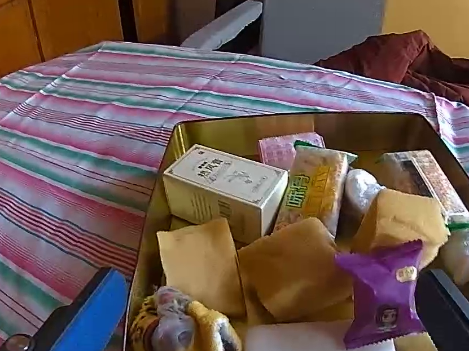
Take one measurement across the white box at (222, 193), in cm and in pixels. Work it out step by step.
Actual size ≈ 10.3 cm
Edges: (162, 174), (277, 211)
Size in the image = √((277 − 162)² + (211 − 174)²) = 121 px
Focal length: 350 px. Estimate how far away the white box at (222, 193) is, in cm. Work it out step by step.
Depth = focal length × actual size / size in the image = 350 × 10.3 / 121 = 29.8 cm
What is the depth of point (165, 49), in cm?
65.9
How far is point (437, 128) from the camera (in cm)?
43.9
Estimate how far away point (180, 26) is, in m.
1.454
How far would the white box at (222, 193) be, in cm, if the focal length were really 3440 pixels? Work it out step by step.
Depth = focal length × actual size / size in the image = 3440 × 10.3 / 121 = 292.8 cm
